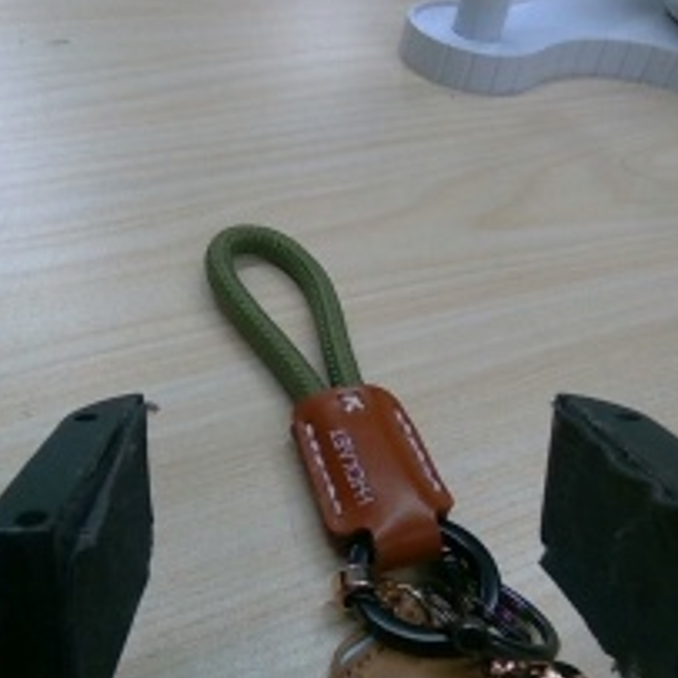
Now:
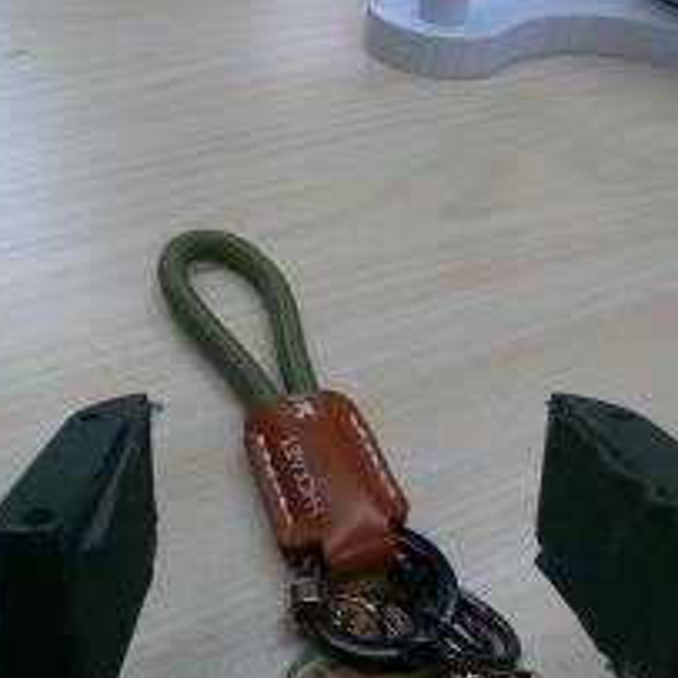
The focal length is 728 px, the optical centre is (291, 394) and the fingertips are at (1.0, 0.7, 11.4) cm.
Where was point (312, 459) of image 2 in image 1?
[360, 450]
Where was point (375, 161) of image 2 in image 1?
[411, 170]
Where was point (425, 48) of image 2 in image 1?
[461, 62]
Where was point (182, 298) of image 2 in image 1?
[229, 290]
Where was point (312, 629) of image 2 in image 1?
[360, 612]
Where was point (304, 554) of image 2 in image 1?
[351, 541]
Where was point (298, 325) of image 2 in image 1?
[343, 322]
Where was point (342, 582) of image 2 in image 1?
[388, 570]
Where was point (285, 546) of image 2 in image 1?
[333, 532]
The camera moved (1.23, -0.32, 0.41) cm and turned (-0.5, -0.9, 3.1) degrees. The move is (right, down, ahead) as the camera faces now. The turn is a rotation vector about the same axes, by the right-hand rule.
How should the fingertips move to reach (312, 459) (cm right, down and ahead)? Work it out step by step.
In image 1: (360, 450)
Lens distortion: small
Corrected for the turn = (360, 450) rotated by (0.5, 0.9, -3.1) degrees = (374, 440)
Disparity in x = 374 - 312 = 62 px
Pixels from centre = 374 - 291 = 83 px
Depth = (focal length · move right - pixels from centre · move ahead) / disparity = (728 · 1.23 - 83 · 0.41) / 62 = (895.44 - 34.03) / 62 = 861.41 / 62 = 13.9 cm
Right of the camera = (x - centre x) · depth / focal length = (312 - 291) · 13.9 / 728 = 0.4 cm
Down from the camera = (y - centre y) · depth / focal length = (459 - 394) · 13.9 / 728 = 1.2 cm
From the fingertips = (right, down, depth) - fingertips = (0.4, 1.2, 13.9) - (1.0, 0.7, 11.4) = (-0.6, 0.5, 2.5) cm
Would closing now pinch that exact spot? no
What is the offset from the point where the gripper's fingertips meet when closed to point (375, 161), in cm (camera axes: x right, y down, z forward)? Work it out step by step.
In image 1: (411, 170)
Lens distortion: small
Corrected for the turn = (411, 170) rotated by (0.5, 0.9, -3.1) degrees = (411, 156)
Disparity in x = 411 - 375 = 36 px
Pixels from centre = 411 - 291 = 120 px
Depth = (focal length · move right - pixels from centre · move ahead) / disparity = (728 · 1.23 - 120 · 0.41) / 36 = (895.44 - 49.2) / 36 = 846.24 / 36 = 23.5 cm
Right of the camera = (x - centre x) · depth / focal length = (375 - 291) · 23.5 / 728 = 2.7 cm
Down from the camera = (y - centre y) · depth / focal length = (161 - 394) · 23.5 / 728 = -7.5 cm
From the fingertips = (right, down, depth) - fingertips = (2.7, -7.5, 23.5) - (1.0, 0.7, 11.4) = (1.7, -8.2, 12.1) cm
Would closing now pinch that exact spot? no
